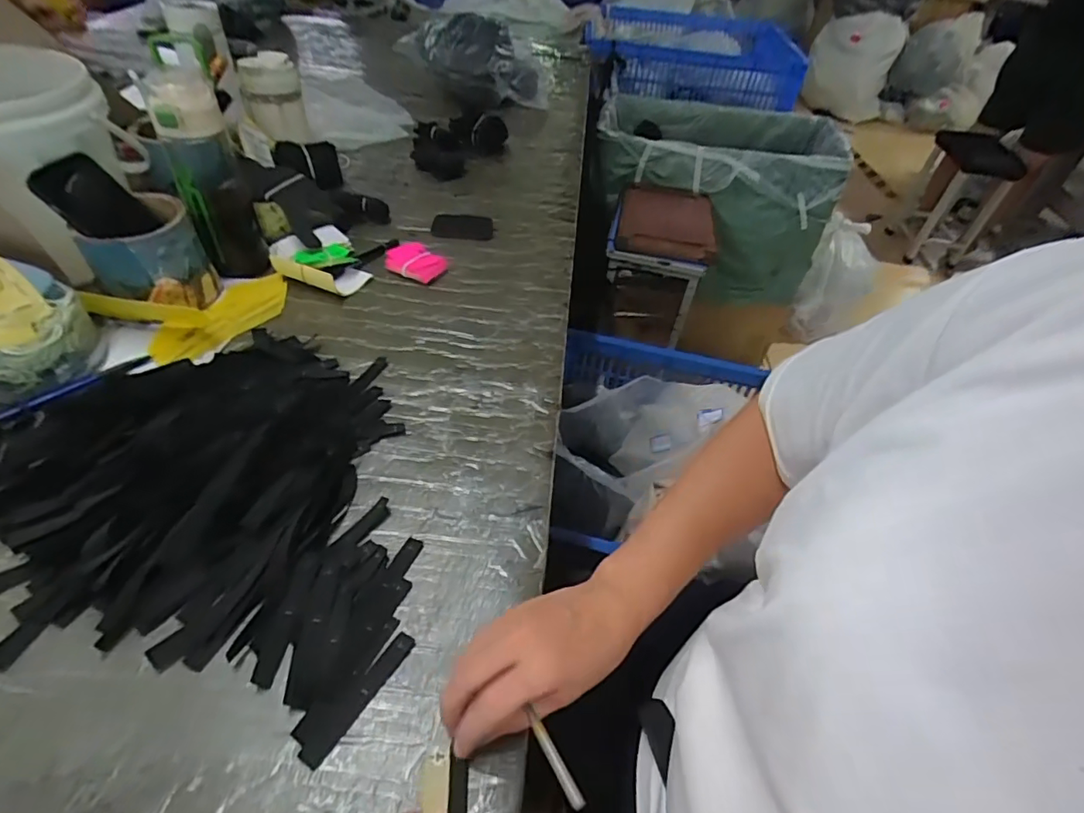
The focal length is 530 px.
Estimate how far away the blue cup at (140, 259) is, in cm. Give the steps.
Edges: (136, 193), (196, 308)
Actual span ≈ 14.3 cm
Span in pixels = √((196 − 136)² + (308 − 193)²) = 130 px
Distance = focal length × actual span ÷ span in pixels = 530 × 14.3 ÷ 130 = 58.3 cm
